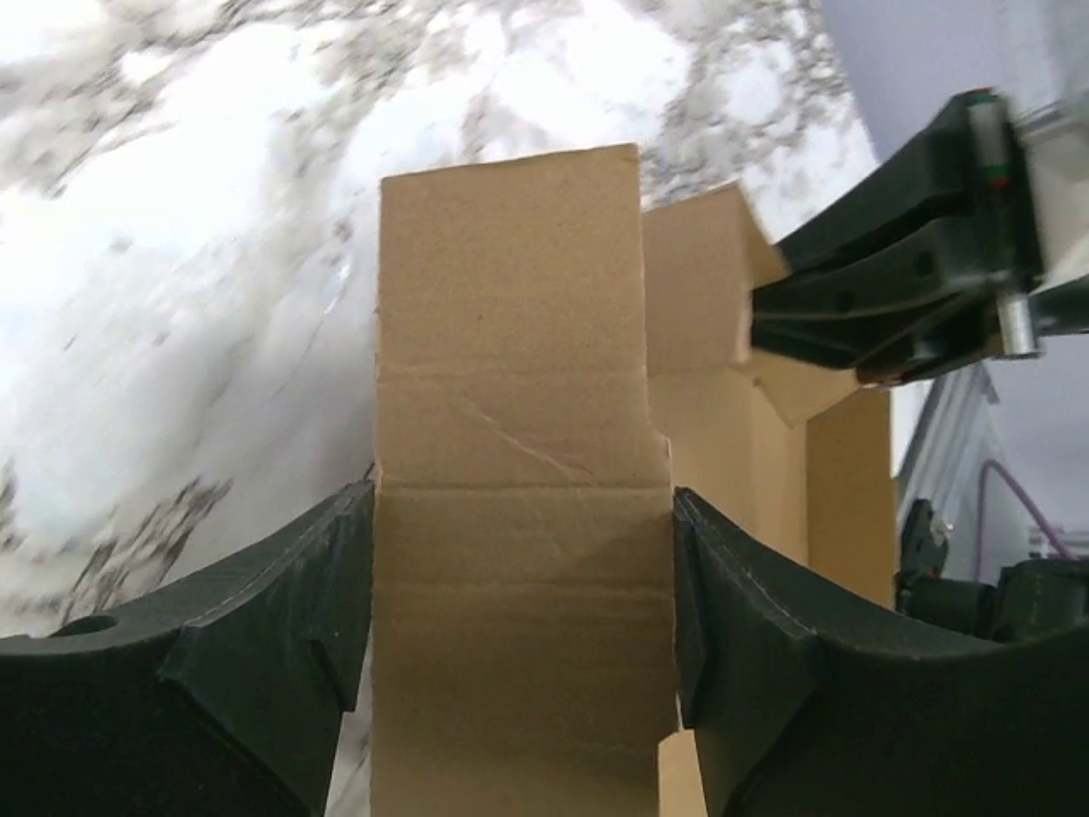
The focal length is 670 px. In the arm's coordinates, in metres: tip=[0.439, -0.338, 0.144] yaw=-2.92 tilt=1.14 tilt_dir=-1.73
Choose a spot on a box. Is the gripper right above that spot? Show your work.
Box: at (541, 366)
Spot straight below the gripper: (519, 501)
Error right in the image ≈ -0.006 m, after correcting for the viewing angle (in raw pixels, the point is right of the landing spot)
Error up in the image ≈ 0.027 m
Image right, in the arm's axes = (cos(yaw), sin(yaw)) = (cos(-2.92), sin(-2.92)) = (-0.976, -0.220)
Image up, in the arm's axes = (-sin(yaw), cos(yaw)) = (0.220, -0.976)
Move = error right * image right + error up * image up = -0.006 * (-0.976, -0.220) + 0.027 * (0.220, -0.976) = (0.012, -0.025) m
Target = tip + move = (0.439, -0.338) + (0.012, -0.025) = (0.451, -0.363) m
Distance to move = sqrt(0.012^2 + (-0.025)^2) = 0.028 m
Lined up (within 0.02 m)? 0.028 >= 0.02, so no
